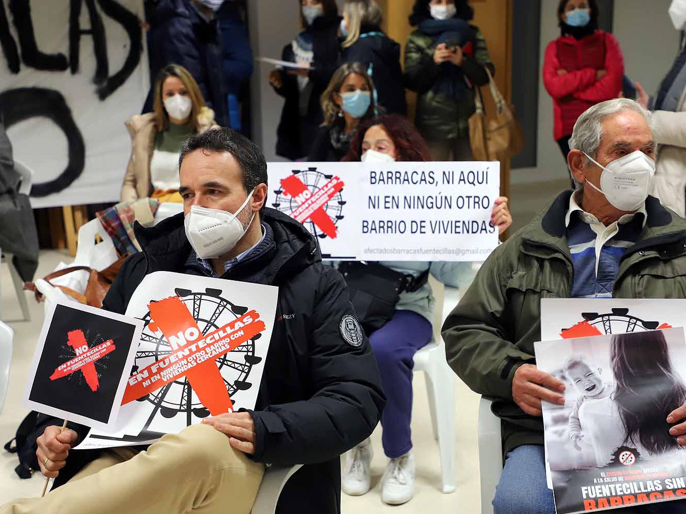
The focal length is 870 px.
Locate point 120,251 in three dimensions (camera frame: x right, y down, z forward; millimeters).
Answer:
(-862, -21, 3382)

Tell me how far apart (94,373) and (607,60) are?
451cm

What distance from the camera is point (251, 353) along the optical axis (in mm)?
1970

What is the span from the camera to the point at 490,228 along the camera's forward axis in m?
3.07

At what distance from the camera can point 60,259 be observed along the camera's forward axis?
22.0 ft

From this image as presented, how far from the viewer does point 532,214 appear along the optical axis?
7496 mm

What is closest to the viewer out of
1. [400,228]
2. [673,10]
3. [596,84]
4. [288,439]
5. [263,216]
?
[288,439]

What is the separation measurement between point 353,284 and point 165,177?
1.51 meters

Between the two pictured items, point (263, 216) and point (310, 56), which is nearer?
point (263, 216)

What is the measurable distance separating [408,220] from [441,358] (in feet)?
1.67

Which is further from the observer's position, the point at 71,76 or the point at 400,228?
the point at 71,76

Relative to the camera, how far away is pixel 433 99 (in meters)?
5.33

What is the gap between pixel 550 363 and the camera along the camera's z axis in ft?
6.42

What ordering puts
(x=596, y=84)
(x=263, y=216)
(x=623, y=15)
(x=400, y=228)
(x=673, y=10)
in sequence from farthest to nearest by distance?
(x=623, y=15) → (x=596, y=84) → (x=673, y=10) → (x=400, y=228) → (x=263, y=216)

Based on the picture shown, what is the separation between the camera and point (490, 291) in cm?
221

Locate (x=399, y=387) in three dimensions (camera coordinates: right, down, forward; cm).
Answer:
(19, 45, 301)

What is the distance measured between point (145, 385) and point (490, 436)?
0.84m

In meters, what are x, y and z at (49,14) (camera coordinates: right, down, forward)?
(-2.10, -1.73, 6.24)

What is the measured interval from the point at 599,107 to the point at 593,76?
3.51 metres

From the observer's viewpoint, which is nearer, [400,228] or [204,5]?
[400,228]

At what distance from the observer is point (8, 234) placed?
458cm

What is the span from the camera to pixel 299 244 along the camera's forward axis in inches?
84.8

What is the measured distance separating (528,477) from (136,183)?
2963mm
